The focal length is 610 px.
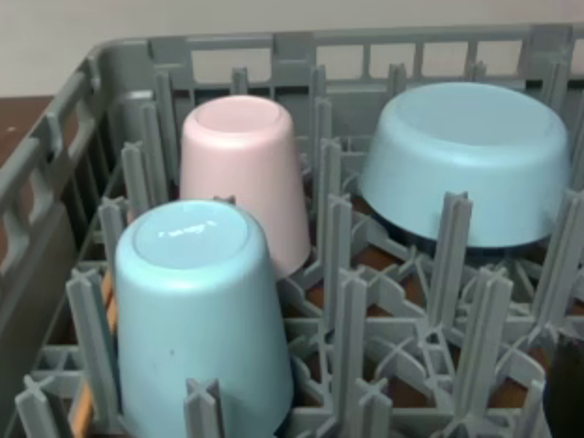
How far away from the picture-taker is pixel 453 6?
0.574m

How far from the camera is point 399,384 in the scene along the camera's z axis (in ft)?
0.962

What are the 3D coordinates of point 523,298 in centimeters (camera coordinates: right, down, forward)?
(12.2, 4.2, 33.9)

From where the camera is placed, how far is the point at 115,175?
0.441 m

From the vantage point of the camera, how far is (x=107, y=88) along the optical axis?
1.426ft

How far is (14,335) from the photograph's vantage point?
0.274m

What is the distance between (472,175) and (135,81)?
0.270 m

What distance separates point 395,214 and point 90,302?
0.170 meters

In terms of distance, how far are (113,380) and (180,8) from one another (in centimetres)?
40.8

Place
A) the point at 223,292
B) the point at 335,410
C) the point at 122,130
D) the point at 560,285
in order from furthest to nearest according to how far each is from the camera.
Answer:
the point at 122,130 → the point at 560,285 → the point at 335,410 → the point at 223,292

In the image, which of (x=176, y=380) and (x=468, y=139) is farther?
(x=468, y=139)

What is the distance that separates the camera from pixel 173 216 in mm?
233

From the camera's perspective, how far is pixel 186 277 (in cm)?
20.8

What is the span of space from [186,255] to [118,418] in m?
0.100

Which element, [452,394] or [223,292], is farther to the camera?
[452,394]

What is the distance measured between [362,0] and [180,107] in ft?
0.706

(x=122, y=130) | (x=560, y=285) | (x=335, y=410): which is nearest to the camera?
(x=335, y=410)

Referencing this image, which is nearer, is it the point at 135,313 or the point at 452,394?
the point at 135,313

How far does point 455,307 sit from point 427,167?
71mm

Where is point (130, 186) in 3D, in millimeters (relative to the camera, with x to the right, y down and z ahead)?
(-92, -19, 336)

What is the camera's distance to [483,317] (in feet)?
0.798

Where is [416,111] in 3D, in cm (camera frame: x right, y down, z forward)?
(6.9, -6.0, 34.2)

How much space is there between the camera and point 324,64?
472 mm
